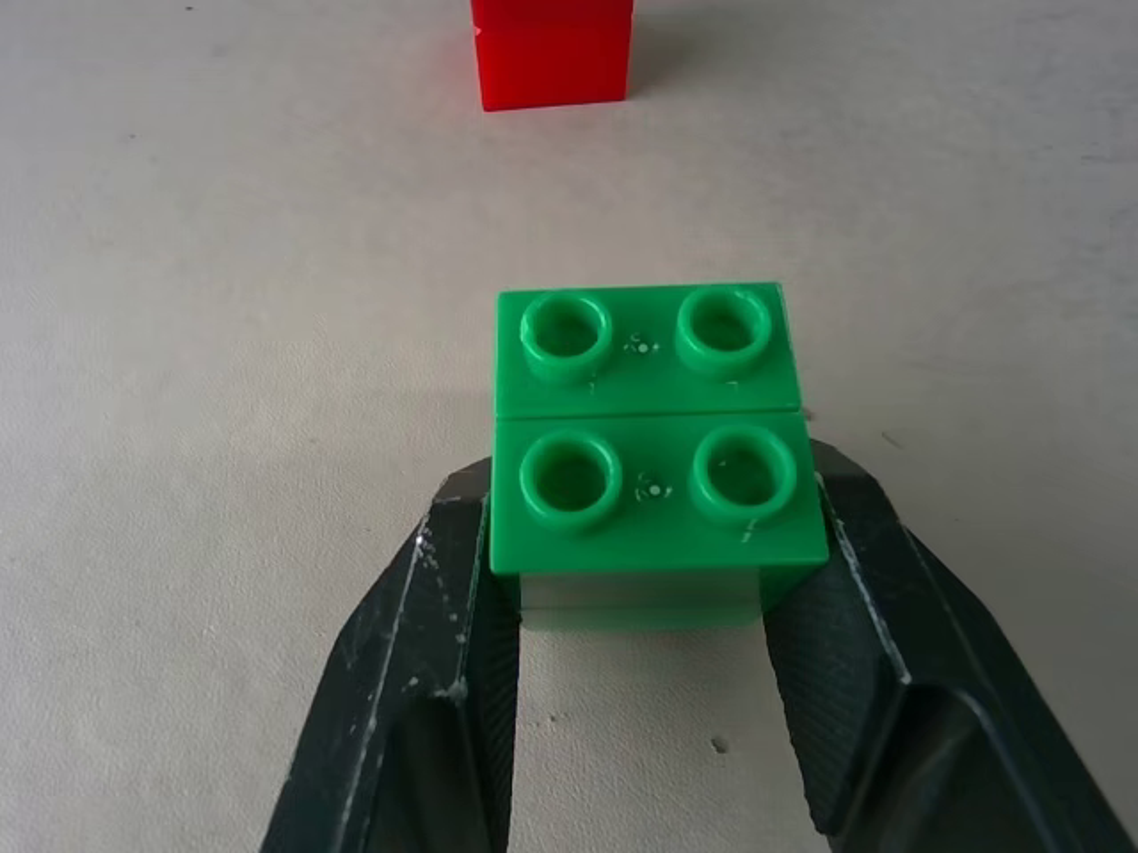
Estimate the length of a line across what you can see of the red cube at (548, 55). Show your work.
Actual span ≈ 3.1 cm
Opposite edges: (475, 55), (630, 55)
Span in the image = 630 − 475 = 155 px
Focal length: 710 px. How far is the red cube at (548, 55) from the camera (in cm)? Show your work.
Depth = focal length × actual span ÷ span in the image = 710 × 3.1 ÷ 155 = 14.2 cm
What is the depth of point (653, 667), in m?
0.075
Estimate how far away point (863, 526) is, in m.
0.069
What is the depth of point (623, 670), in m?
0.075
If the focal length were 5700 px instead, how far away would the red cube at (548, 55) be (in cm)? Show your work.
Depth = focal length × actual span ÷ span in the image = 5700 × 3.1 ÷ 155 = 114.0 cm
